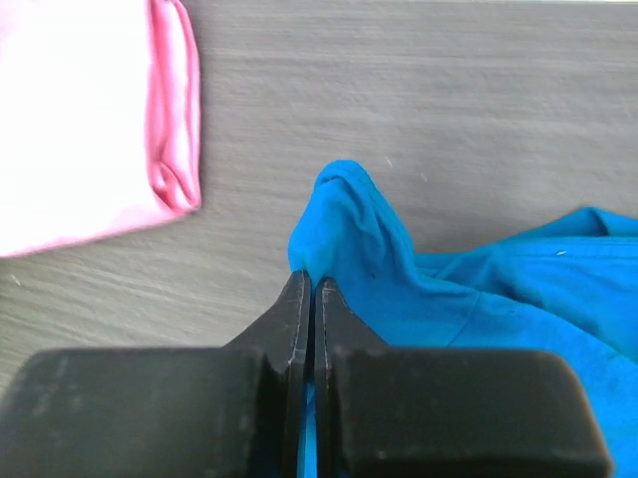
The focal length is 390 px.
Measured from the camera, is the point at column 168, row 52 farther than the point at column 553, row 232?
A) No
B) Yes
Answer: B
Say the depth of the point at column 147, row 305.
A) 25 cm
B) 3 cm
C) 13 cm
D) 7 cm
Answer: A
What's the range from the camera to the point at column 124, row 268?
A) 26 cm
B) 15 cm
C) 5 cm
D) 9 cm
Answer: A
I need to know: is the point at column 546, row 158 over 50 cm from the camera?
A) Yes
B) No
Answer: B
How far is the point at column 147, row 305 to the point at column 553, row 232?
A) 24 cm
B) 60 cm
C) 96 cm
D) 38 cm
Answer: A
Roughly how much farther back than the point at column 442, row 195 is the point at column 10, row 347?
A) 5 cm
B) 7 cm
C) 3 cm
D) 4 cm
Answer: A
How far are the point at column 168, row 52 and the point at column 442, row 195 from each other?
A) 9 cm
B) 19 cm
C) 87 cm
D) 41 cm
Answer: B
